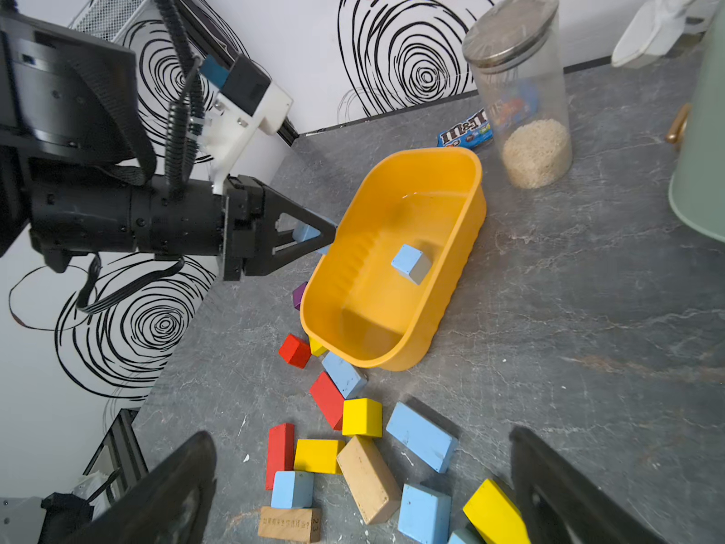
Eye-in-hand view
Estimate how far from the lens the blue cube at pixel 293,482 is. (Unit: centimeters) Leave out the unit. 30.7
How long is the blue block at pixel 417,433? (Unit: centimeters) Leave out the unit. 6.1
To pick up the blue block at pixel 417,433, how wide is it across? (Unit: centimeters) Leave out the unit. 2.9
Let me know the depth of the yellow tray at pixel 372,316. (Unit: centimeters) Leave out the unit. 37.9
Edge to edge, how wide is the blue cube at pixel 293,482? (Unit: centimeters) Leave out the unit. 4.0
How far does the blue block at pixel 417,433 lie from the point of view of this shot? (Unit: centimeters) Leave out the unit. 27.4
